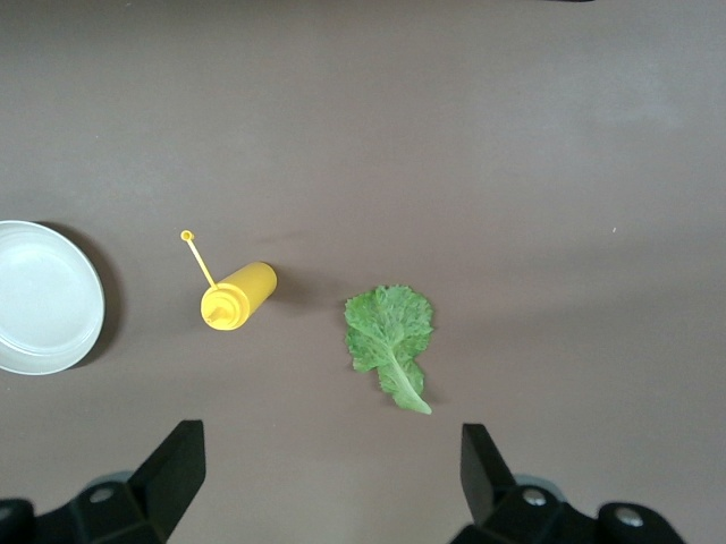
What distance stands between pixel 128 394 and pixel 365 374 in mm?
323

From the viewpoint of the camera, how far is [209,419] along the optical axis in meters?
0.60

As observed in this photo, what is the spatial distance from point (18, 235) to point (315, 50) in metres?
0.43

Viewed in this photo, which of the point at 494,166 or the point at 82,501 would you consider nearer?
the point at 82,501

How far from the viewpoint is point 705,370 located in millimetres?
578

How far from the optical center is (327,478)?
24.05 inches

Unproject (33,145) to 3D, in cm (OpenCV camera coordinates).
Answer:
(-40.8, -15.8, 53.4)

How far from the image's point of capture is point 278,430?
1.962 feet

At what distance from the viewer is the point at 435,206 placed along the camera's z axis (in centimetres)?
54.3

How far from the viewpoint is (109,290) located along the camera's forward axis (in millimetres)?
565

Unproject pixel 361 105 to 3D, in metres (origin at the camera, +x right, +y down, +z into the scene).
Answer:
(-0.005, -0.201, 0.523)

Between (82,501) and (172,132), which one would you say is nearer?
(82,501)

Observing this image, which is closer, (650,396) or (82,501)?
(82,501)

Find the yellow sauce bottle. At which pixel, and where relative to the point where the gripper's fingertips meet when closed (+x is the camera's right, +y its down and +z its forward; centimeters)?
(236, 295), offset (-11.3, -3.9, 25.6)

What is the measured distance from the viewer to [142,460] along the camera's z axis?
608 mm

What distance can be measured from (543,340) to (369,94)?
1.251 ft

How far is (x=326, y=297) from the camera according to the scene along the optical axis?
56.5cm

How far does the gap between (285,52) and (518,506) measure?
0.53m
